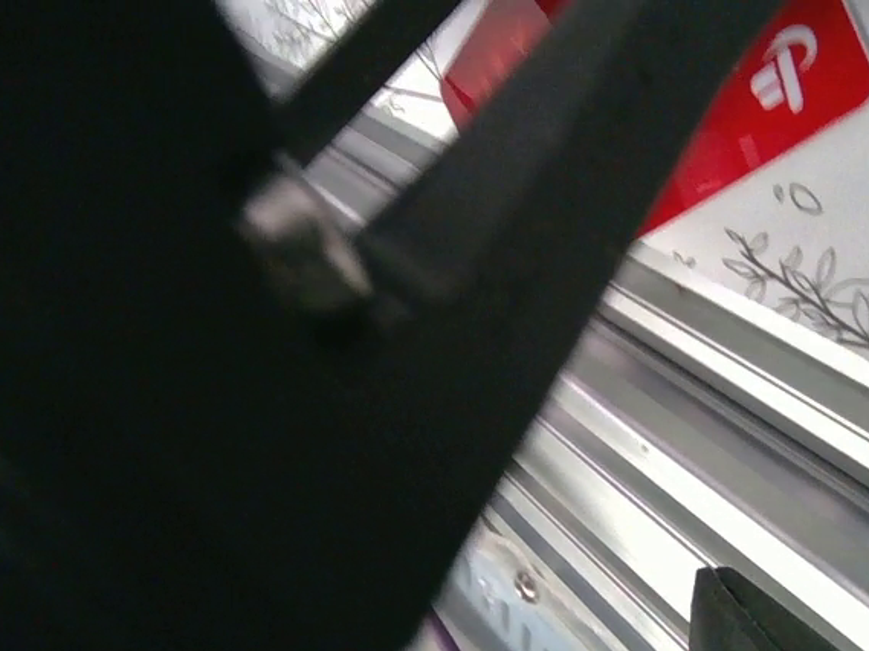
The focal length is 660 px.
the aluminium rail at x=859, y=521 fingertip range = 53 mm.
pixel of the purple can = Purple can not visible.
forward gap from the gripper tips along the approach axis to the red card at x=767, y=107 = 25 mm.
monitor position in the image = No monitor visible.
